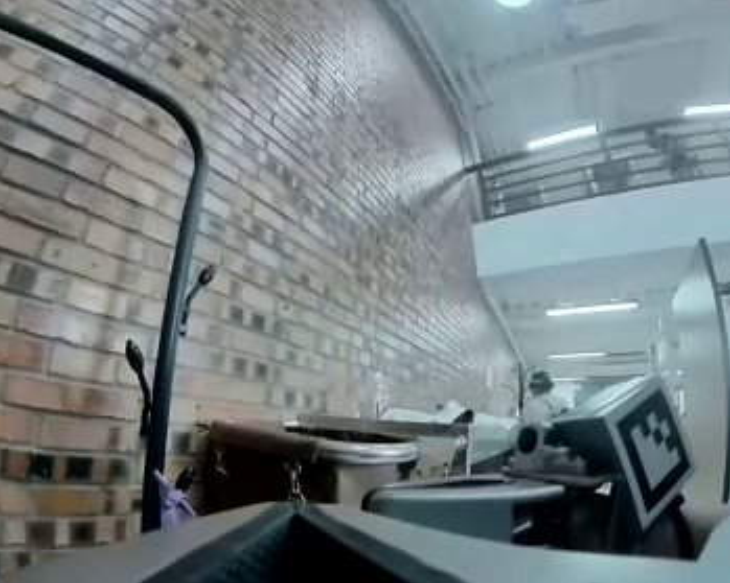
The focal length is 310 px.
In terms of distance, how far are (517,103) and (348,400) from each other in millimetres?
5638

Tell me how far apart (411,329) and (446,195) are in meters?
1.697

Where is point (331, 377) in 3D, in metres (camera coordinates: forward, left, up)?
(1.001, 0.105, -0.279)

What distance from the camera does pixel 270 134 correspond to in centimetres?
96.6

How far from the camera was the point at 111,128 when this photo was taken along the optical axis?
1.696 feet

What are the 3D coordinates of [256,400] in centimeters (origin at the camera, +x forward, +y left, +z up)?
(71.6, 26.6, -26.9)

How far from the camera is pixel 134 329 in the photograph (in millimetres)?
495

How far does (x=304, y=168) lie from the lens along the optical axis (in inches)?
42.83

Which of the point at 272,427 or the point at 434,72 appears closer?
the point at 272,427

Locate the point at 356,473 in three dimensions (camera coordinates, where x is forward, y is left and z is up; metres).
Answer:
(0.386, 0.004, -0.246)

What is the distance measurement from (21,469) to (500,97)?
6.230m

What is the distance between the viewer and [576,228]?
3.162 metres

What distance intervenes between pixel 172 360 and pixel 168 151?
0.557 m

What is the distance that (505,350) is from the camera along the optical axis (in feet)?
16.204

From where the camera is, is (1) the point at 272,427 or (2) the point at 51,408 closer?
(2) the point at 51,408

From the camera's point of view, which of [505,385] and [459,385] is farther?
[505,385]

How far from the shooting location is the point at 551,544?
13.0cm

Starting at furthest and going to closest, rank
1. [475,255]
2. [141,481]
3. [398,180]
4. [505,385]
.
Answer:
[505,385], [475,255], [398,180], [141,481]

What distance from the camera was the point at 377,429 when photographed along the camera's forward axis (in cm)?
67.1

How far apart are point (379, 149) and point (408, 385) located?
1.262 meters

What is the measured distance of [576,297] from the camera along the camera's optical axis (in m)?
4.059

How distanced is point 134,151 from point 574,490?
2.762 feet

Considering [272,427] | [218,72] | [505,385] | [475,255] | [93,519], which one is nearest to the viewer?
[93,519]
